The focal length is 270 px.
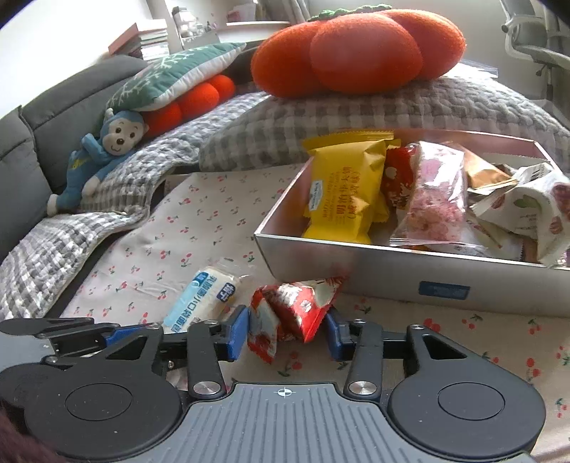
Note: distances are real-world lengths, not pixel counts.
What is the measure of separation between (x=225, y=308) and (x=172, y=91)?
52.8cm

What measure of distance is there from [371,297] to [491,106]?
11.95 inches

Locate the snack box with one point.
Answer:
[356, 264]

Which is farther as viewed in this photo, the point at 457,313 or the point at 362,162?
the point at 362,162

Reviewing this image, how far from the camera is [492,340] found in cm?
11.6

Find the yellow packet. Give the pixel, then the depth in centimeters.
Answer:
[342,192], 17.3 centimeters

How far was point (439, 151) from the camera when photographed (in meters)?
0.157

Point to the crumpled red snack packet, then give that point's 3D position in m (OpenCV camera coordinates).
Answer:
(296, 310), at (0.005, 0.030, 0.121)

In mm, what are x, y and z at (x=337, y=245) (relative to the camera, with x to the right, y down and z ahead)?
(29, 0, 150)

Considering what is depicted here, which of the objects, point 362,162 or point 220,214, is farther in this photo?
point 220,214

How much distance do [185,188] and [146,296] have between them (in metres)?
0.200

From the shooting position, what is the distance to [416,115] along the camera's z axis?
0.893 ft

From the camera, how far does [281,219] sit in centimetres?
20.6

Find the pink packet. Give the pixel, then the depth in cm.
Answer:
[438, 199], 13.6 cm

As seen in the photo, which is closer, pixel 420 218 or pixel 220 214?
pixel 420 218

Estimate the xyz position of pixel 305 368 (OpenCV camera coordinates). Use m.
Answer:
(0.012, 0.075, 0.149)

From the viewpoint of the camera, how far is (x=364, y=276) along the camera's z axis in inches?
6.26

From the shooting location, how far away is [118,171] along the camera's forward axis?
1.448ft

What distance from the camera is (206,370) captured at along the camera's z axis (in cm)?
6.4

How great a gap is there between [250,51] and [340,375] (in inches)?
33.65

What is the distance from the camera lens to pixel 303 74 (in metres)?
0.299
